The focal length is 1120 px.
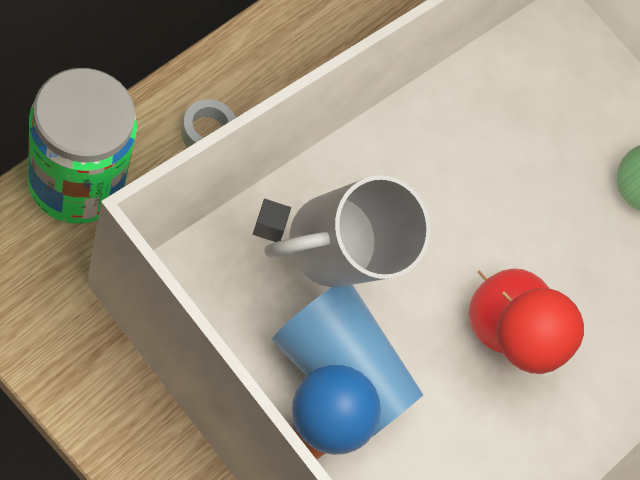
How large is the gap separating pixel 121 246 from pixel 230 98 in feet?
0.89

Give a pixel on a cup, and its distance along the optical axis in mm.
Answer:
(349, 344), 868 mm

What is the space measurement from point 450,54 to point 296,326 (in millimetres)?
355

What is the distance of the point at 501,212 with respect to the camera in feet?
3.39

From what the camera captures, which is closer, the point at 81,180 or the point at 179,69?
the point at 81,180

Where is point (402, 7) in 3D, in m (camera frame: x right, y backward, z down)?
(0.081, -1.097, -0.228)

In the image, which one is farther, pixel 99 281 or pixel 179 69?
pixel 179 69

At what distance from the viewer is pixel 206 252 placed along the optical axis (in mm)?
947

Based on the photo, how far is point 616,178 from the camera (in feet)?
3.46

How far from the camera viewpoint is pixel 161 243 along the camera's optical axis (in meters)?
0.94

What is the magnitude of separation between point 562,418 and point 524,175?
0.762ft

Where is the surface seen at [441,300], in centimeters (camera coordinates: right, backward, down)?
(10.7, -98.5, 5.3)

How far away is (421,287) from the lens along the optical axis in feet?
3.23

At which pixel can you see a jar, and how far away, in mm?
(79, 143), 817 mm

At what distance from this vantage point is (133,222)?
828 mm

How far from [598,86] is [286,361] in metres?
0.44

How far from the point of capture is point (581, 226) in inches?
41.34

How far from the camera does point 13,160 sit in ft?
5.45

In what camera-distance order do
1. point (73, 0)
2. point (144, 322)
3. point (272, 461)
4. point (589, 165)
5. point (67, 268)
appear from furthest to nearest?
point (73, 0) > point (589, 165) > point (67, 268) > point (144, 322) > point (272, 461)
